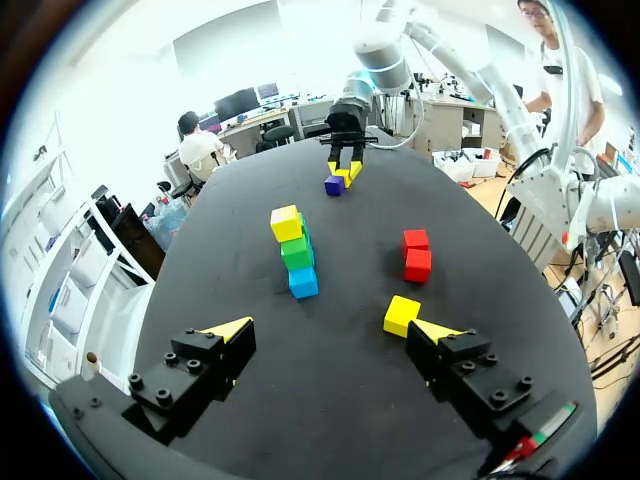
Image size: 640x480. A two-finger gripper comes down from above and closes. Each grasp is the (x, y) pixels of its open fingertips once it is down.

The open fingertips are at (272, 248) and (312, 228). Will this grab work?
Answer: Yes

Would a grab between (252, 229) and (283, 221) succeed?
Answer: No

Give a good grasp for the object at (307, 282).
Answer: [[270, 242], [312, 230]]

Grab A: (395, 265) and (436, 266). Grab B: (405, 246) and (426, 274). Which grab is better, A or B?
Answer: A

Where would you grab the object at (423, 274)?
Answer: [[396, 259], [434, 260]]

